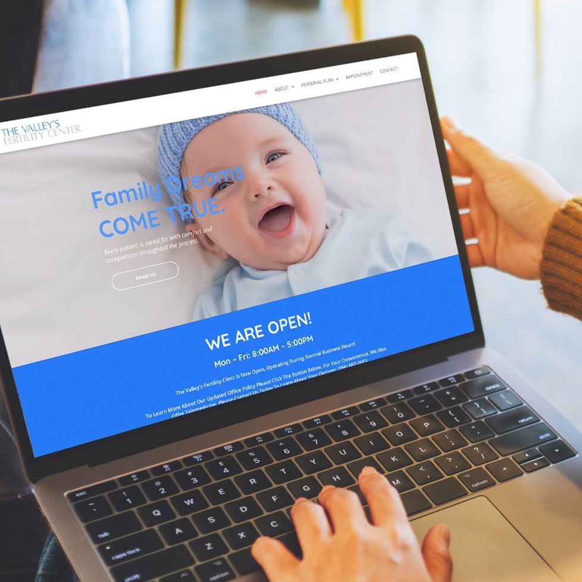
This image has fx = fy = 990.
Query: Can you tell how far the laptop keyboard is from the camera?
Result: Around 573 mm.
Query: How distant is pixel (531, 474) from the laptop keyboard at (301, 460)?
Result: Straight line: 135 mm.
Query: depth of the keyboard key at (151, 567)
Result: Somewhere near 513 mm.
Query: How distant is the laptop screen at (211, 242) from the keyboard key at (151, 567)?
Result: I'd say 193 mm.
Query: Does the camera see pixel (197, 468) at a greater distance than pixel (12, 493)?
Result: no
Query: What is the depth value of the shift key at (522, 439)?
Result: That's 603 mm.
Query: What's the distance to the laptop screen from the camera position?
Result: 587 mm.
